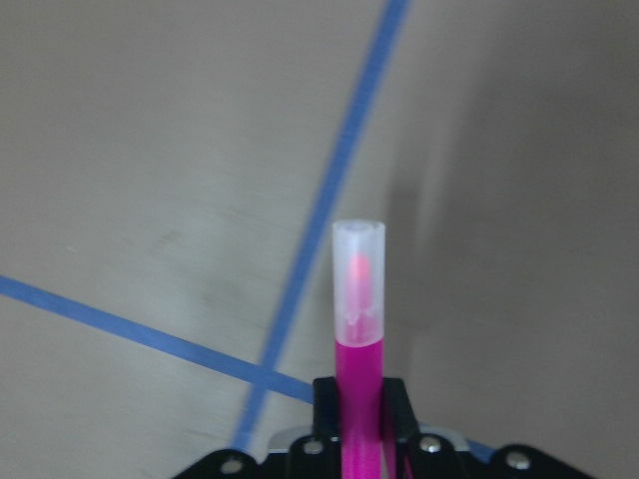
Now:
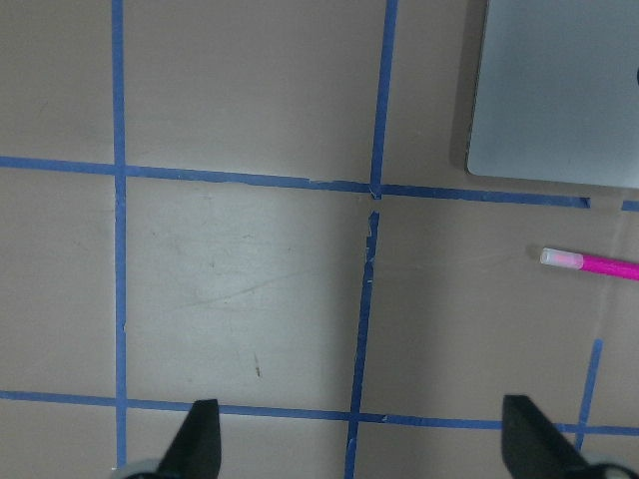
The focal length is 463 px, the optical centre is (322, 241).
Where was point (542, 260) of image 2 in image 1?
out of view
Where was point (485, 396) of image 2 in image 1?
out of view
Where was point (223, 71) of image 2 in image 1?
[514, 260]
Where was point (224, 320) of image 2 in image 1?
out of view
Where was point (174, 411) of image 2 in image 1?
out of view
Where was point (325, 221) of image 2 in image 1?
out of view
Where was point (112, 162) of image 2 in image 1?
[260, 360]
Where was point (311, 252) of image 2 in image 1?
out of view
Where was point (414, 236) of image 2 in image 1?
out of view
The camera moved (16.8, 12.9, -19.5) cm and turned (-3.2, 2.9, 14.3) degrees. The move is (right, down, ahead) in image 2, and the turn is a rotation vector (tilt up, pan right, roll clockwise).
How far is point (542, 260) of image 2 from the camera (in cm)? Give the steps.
Same point in image 1: out of view, so can't triangulate
Depth ~ 45.0 cm
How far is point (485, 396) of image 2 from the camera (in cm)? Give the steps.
Same point in image 1: out of view, so can't triangulate
Depth ~ 48.3 cm
